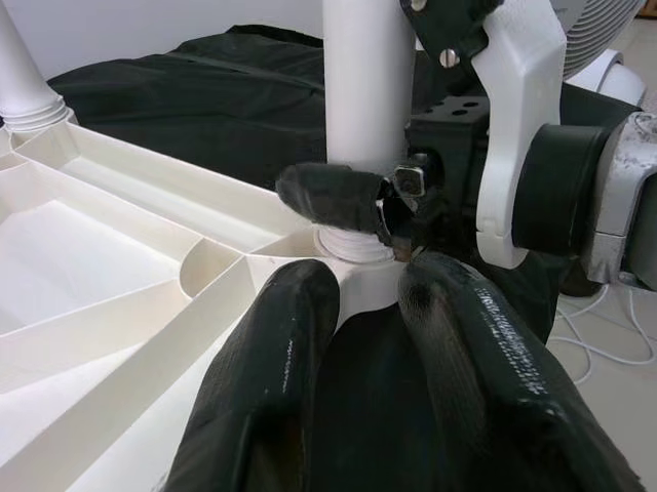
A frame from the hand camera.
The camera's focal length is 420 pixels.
| estimated depth of the leg seen at [368, 92] | 15.5 centimetres |
| the spot at pixel [348, 262] z-depth | 19.5 centimetres |
| the spot at pixel [133, 382] depth from viewpoint | 16.6 centimetres |
| the spot at pixel [608, 351] distance from viewpoint | 92.7 centimetres |
| the spot at pixel [608, 351] to the leg seen at [368, 92] dist | 102.2 centimetres |
| front-most of the spot at pixel [68, 242], the spot at pixel [302, 284] | The spot at pixel [302, 284] |
